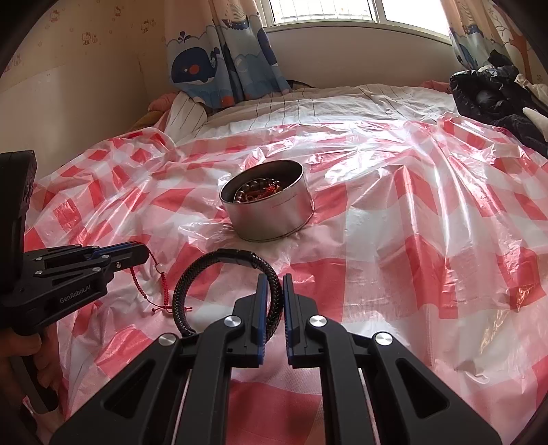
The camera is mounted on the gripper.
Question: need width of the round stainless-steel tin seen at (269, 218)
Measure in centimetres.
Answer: That'd be about 8 centimetres.

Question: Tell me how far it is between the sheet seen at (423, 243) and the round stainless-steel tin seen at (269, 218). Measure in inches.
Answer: Roughly 5 inches.

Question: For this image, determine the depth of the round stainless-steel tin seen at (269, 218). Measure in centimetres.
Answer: 20 centimetres or so.

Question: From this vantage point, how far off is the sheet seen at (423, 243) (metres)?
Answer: It's 0.13 metres away.

